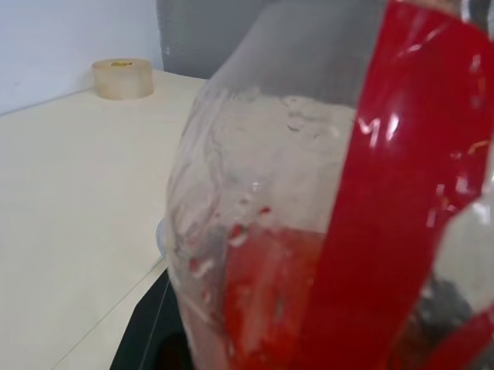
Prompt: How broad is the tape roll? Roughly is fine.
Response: approximately 105 millimeters

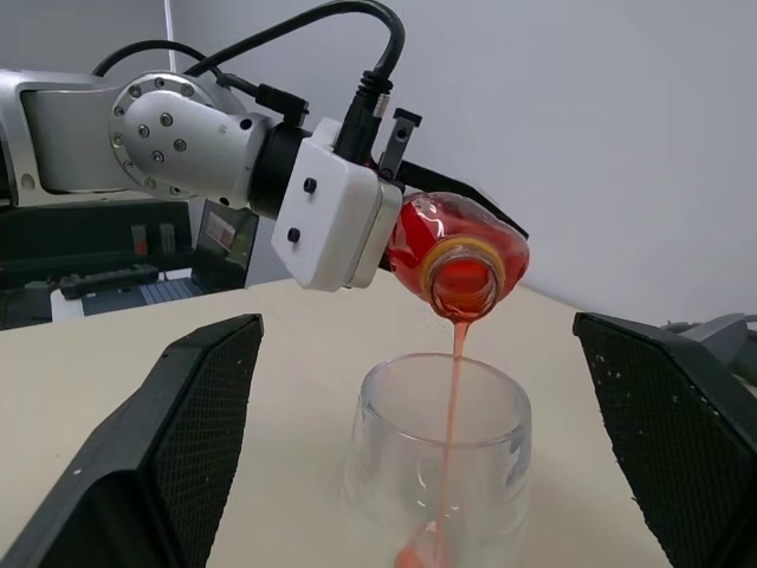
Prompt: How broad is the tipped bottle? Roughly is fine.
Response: approximately 51 millimeters

